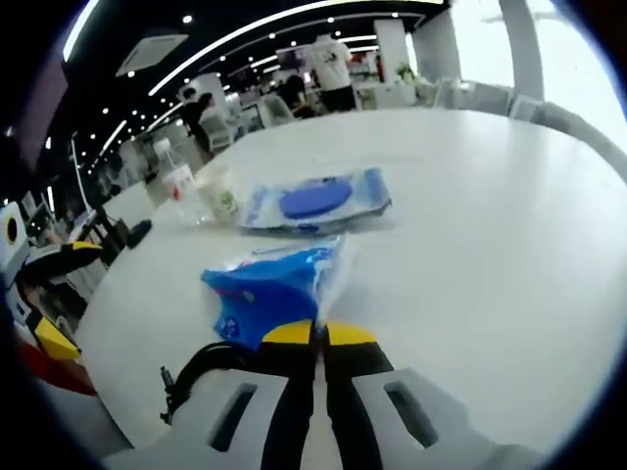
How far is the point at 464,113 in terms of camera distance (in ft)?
2.111

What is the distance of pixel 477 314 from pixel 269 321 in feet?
0.566

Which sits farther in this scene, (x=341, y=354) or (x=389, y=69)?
(x=389, y=69)

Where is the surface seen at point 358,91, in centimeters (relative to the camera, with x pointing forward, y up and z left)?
(233.7, 190.6, -55.0)

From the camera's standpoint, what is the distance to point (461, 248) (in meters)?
0.182

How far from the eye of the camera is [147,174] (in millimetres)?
3731

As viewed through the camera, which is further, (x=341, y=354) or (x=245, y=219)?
(x=245, y=219)

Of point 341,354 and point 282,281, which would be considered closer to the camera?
point 341,354

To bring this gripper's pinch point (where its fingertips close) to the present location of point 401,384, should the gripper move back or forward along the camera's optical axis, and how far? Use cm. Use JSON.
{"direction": "back", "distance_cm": 7.9}

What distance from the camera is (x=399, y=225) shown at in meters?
0.231

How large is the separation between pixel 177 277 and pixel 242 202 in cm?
18.3

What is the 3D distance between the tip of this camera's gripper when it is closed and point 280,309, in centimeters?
3.8

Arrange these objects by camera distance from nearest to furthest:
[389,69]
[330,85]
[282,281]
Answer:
[282,281] → [330,85] → [389,69]

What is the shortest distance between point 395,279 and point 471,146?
426mm

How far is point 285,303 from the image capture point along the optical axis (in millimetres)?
130

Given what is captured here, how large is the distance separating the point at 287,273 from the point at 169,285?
23.2 centimetres

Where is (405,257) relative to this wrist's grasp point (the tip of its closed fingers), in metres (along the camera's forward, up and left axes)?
(0.068, 0.029, -0.077)

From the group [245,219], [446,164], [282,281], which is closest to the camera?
[282,281]

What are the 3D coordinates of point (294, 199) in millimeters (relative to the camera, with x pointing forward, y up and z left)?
(305, 47, 35)

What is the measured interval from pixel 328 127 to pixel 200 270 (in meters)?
0.629

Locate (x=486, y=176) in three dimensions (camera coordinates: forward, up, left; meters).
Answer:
(0.265, 0.095, -0.293)

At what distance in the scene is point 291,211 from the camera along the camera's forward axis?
11.04 inches

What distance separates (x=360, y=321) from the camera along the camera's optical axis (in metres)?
0.158

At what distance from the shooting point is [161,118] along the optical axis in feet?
11.611

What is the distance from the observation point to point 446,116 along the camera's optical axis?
1.992ft

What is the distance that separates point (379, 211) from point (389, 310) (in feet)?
0.375

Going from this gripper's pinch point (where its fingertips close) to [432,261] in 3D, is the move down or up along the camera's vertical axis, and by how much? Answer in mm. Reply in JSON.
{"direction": "up", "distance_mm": 25}
